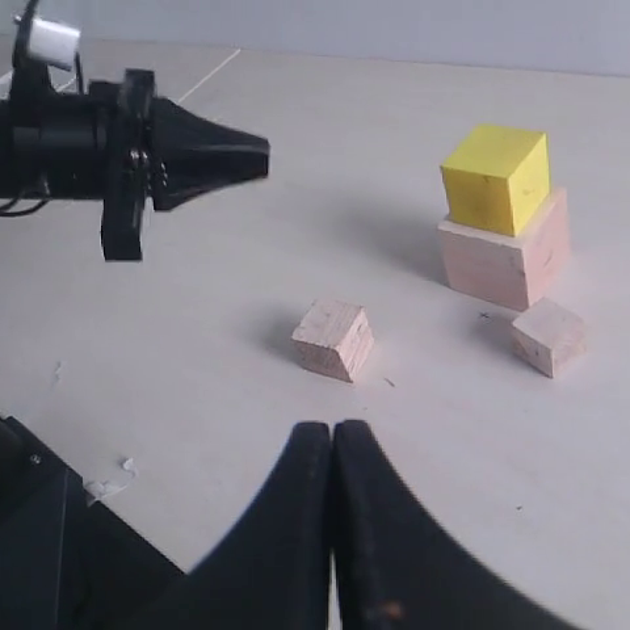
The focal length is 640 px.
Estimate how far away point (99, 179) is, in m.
0.408
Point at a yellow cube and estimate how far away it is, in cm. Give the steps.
Pixel: (496, 176)
Edge pixels: (441, 171), (548, 187)
Apparent size = √((548 - 441)² + (187 - 171)²) = 108 px
Real size ≈ 9.1 cm
Depth = focal length × real size / apparent size = 640 × 9.1 / 108 = 53.9 cm
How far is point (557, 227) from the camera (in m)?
0.554
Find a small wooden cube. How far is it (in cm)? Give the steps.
Pixel: (332, 337)
Edge pixels: (298, 326), (370, 350)
Apparent size = √((370 - 298)² + (350 - 326)²) = 76 px
Real size ≈ 7.0 cm
Depth = focal length × real size / apparent size = 640 × 7.0 / 76 = 58.9 cm
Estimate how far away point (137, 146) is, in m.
0.392
